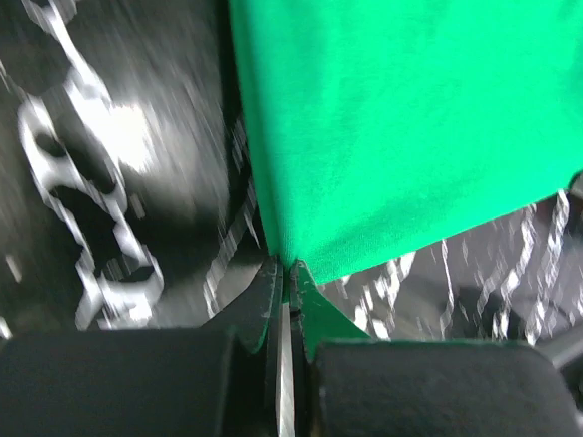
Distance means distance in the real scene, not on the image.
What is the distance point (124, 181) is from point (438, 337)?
22.6 centimetres

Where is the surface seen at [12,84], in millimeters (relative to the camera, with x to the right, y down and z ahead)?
(-77, -37, 106)

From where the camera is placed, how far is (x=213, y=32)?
0.133 meters

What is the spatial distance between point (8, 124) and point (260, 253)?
0.097 meters

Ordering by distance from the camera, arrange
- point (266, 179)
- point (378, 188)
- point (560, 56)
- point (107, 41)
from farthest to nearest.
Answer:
1. point (560, 56)
2. point (378, 188)
3. point (266, 179)
4. point (107, 41)

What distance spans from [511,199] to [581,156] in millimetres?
69

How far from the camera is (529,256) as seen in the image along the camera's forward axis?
310 mm

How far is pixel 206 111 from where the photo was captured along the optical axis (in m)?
0.138

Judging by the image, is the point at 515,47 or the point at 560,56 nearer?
the point at 515,47

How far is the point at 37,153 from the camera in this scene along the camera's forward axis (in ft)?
0.372

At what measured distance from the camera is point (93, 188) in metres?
0.124

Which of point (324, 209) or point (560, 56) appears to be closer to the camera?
point (324, 209)

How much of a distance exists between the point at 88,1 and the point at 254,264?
0.351 feet

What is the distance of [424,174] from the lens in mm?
185

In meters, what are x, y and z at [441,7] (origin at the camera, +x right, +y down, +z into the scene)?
(0.066, -0.094, 0.172)

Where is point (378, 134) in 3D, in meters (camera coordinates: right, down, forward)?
(0.037, -0.035, 0.164)

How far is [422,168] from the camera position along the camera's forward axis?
18.3 centimetres

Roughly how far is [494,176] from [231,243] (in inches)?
6.08

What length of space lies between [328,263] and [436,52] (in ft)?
0.352

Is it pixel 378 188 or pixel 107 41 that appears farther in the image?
pixel 378 188

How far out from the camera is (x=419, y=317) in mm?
244

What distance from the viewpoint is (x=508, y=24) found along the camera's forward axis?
0.202 m

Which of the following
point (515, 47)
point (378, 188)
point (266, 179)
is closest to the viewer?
point (266, 179)
